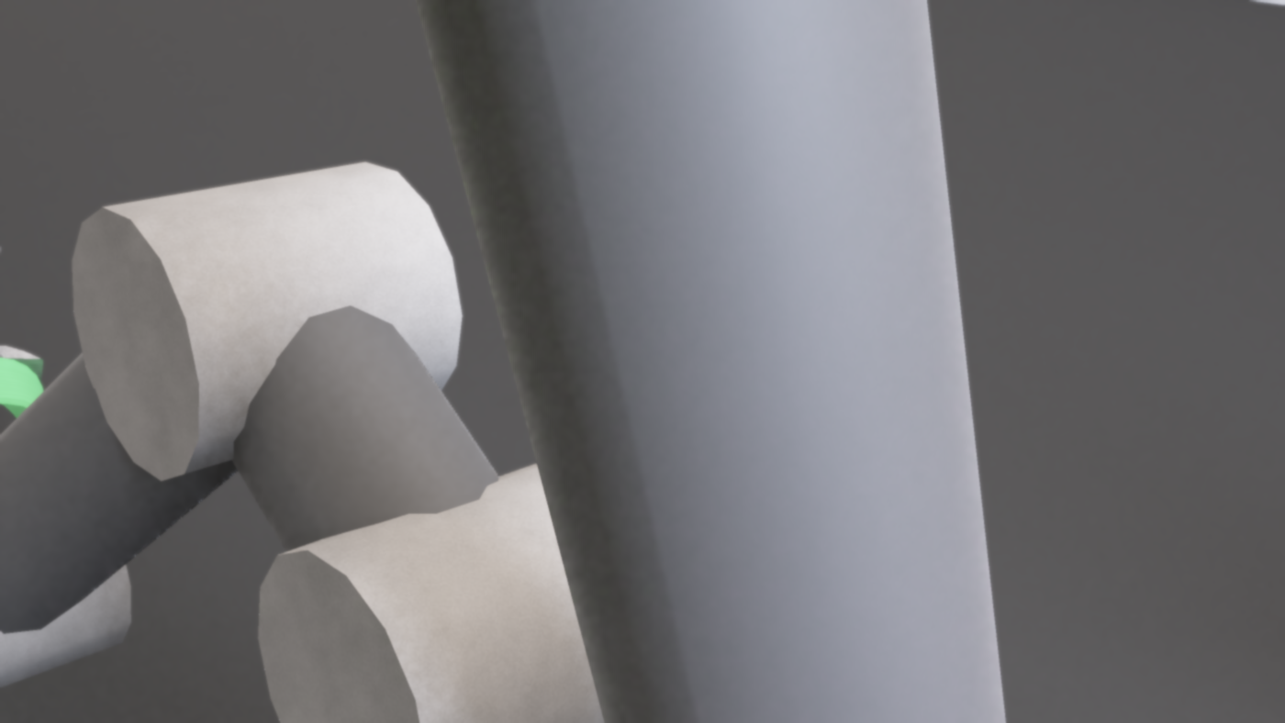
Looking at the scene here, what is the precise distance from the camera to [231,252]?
0.438 meters

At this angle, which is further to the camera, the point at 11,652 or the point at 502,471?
the point at 502,471

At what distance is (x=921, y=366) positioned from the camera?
0.240 m

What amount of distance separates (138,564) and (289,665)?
476 mm

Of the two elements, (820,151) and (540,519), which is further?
(540,519)

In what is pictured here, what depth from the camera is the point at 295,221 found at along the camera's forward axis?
17.95 inches

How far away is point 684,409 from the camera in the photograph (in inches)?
9.07

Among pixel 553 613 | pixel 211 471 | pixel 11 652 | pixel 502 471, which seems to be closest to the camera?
pixel 553 613

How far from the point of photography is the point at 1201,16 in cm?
328.7

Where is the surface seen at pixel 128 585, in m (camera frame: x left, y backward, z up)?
(0.206, -0.594, -0.090)

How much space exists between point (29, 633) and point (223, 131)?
1.591 metres

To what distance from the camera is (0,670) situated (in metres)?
0.571

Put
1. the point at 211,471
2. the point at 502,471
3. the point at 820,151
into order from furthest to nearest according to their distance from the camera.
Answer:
the point at 502,471
the point at 211,471
the point at 820,151

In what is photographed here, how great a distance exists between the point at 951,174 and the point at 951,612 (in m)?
1.606

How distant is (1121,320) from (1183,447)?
0.279 m

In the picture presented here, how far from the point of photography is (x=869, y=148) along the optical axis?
0.220 metres

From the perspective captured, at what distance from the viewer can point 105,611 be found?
1.942 feet

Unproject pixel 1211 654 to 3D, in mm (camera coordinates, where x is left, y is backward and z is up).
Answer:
(-293, -766, -151)

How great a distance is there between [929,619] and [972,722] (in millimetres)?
29

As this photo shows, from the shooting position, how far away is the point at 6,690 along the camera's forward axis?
73.4 centimetres

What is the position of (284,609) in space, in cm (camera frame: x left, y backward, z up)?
(10.1, -41.8, -7.0)

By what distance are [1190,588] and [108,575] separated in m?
0.578

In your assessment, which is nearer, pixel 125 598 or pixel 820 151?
pixel 820 151
